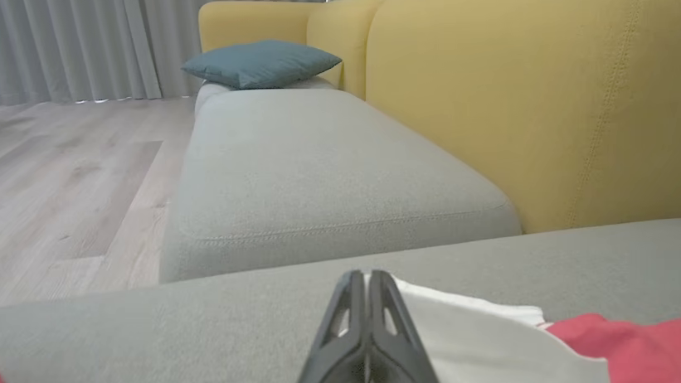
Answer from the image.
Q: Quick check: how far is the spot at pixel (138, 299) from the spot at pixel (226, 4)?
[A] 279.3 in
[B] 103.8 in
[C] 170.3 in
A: B
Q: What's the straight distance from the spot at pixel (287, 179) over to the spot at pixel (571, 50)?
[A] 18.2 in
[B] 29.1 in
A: A
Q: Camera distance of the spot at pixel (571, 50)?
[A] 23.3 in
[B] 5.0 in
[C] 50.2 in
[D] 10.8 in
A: A
